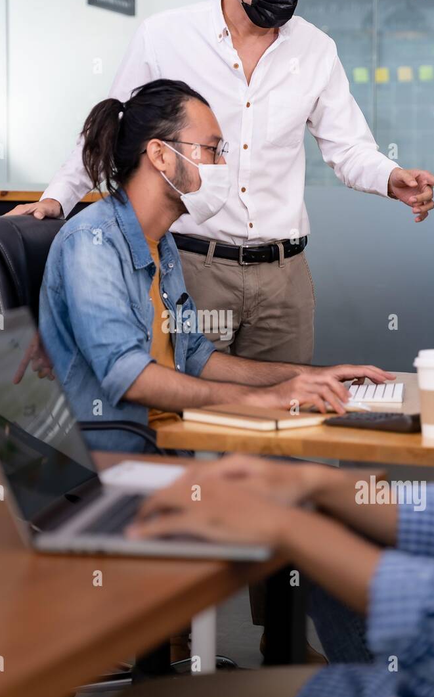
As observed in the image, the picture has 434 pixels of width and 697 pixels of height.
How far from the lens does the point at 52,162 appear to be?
5993 millimetres

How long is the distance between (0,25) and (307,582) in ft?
15.9

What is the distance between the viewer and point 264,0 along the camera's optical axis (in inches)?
110

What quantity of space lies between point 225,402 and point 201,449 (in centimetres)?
27

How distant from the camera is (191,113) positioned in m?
2.33

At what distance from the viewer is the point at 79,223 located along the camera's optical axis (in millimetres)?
2168

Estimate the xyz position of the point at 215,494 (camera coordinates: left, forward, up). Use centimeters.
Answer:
(0, 114, -15)

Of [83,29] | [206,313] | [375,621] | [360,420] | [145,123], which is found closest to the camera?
[375,621]

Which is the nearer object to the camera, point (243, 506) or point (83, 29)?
point (243, 506)

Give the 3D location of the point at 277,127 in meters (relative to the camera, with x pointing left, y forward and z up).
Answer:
(-0.17, 2.96, 0.60)

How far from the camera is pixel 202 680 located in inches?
53.7

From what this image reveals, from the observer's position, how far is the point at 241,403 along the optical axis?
6.69 feet

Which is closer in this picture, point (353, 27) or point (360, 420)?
point (360, 420)

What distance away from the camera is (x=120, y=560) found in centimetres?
110

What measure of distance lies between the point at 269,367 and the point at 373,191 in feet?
2.57

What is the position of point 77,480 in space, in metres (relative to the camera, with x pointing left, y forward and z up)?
(0.18, 1.38, -0.17)

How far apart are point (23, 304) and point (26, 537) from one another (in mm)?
1108

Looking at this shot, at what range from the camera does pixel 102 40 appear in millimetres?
5989

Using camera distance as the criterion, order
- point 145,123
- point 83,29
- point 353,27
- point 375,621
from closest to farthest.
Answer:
1. point 375,621
2. point 145,123
3. point 353,27
4. point 83,29

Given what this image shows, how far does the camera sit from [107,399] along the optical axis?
2.11 m

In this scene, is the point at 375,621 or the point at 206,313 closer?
the point at 375,621

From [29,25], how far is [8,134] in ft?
1.96

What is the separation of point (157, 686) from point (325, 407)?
0.75m
